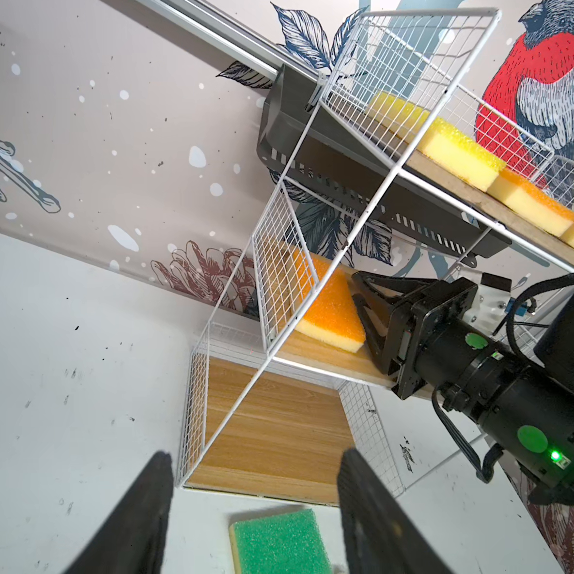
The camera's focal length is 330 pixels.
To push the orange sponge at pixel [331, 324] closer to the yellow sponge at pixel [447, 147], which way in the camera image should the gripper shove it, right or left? right
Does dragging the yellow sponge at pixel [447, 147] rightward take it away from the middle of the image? yes
